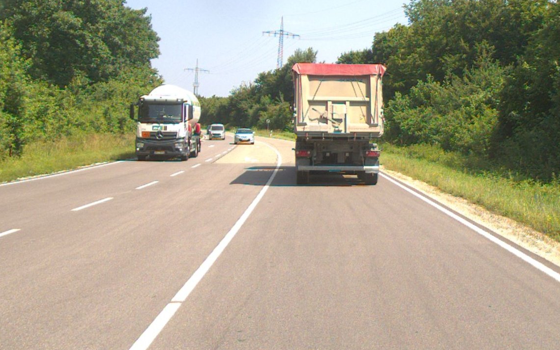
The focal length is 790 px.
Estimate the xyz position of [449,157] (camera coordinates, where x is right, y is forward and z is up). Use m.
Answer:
(7.90, 36.67, 0.78)

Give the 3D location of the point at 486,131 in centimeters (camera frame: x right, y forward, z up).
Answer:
(978, 3690, 198)

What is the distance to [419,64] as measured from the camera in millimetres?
66218

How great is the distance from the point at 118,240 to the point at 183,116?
2923 cm

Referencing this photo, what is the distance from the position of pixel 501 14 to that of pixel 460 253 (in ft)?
183

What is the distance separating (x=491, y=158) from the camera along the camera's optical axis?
36625 mm

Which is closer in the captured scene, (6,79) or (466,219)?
(466,219)

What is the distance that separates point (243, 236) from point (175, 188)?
1011cm

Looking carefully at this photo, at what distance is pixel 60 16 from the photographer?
2474 inches

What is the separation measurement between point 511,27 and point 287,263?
54535 mm

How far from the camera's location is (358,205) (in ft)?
55.1

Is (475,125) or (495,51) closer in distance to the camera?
(475,125)

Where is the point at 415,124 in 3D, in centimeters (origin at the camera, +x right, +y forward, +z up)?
(897, 5189, 319)

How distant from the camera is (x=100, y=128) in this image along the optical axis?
185ft

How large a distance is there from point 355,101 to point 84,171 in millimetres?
12542

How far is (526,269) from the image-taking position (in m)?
8.86

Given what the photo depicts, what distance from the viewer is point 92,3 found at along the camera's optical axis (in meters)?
64.9

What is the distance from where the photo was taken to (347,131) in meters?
21.7

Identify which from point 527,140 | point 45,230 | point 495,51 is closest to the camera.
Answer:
point 45,230

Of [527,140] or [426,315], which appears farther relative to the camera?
[527,140]

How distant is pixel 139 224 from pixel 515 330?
824cm

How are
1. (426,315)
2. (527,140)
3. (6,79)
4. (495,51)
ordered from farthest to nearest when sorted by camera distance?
1. (495,51)
2. (6,79)
3. (527,140)
4. (426,315)

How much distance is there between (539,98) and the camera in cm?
3291
